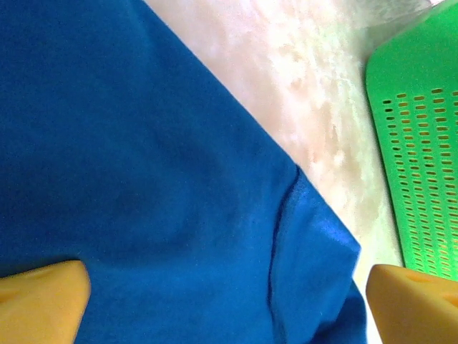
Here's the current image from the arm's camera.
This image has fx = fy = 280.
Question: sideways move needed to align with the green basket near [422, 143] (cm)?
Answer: right: 15.9

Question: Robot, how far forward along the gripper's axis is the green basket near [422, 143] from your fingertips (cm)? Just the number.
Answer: 14.5

